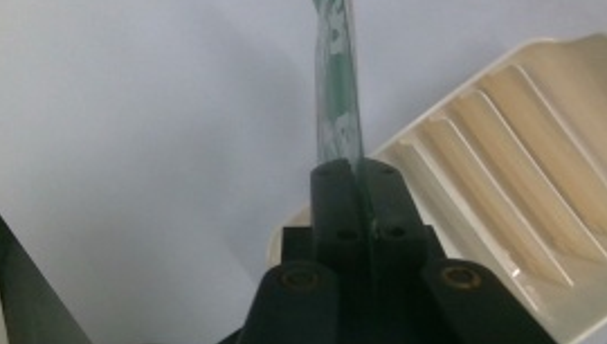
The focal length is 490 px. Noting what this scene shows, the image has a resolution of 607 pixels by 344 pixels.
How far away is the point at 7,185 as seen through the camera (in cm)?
37.3

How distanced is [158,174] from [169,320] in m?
0.111

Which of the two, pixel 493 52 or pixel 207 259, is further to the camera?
pixel 207 259

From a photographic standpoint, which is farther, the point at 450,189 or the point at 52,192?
the point at 52,192

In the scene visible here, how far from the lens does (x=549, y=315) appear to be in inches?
11.24

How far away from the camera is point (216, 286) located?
0.366m

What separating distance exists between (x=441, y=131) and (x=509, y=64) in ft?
0.187

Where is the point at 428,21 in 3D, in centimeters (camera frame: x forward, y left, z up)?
(34.3, -8.8, 10.6)

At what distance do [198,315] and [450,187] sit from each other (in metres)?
0.207

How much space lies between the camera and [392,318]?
0.271 ft

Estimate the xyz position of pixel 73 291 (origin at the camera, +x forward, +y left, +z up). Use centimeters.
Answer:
(37.5, 17.6, -9.1)

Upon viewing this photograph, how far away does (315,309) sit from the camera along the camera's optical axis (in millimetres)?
67

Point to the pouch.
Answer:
(336, 59)

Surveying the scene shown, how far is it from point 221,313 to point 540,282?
22.5 cm

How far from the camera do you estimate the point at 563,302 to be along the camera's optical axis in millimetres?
287

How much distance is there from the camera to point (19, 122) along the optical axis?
36.8 cm

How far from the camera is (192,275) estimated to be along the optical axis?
1.202 ft

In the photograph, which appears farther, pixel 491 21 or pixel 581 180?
pixel 491 21
